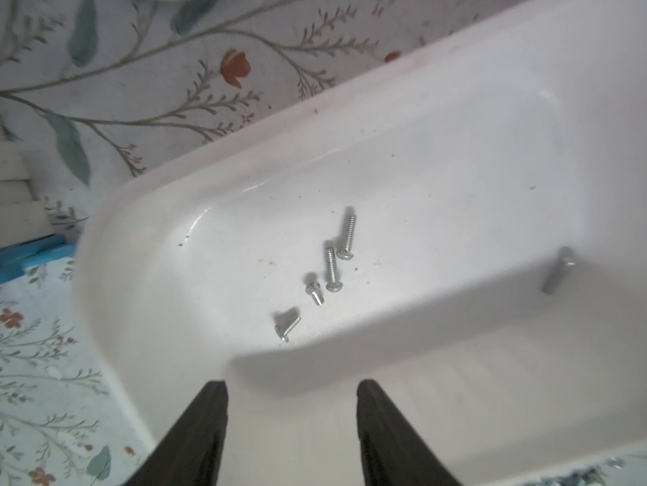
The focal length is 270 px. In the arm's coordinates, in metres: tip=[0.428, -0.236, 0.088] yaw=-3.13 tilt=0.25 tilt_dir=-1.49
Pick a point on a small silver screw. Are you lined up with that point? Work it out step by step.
Small silver screw: pixel (335, 286)
Going straight down, the gripper lands at: (300, 306)
Error right in the picture ≈ 0.019 m
Error up in the picture ≈ 0.013 m
Picture right, in the arm's axes = (cos(yaw), sin(yaw)) = (cos(-3.13), sin(-3.13)) = (-1.000, -0.012)
Picture up, in the arm's axes = (-sin(yaw), cos(yaw)) = (0.012, -1.000)
Move = error right × picture right + error up × picture up = 0.019 × (-1.000, -0.012) + 0.013 × (0.012, -1.000) = (-0.019, -0.013) m
New position = tip + move = (0.428, -0.236) + (-0.019, -0.013) = (0.409, -0.249) m
Distance to move = √((-0.019)² + (-0.013)²) = 0.023 m
Lined up (within 0.02 m)? 0.023 ≥ 0.02, so no
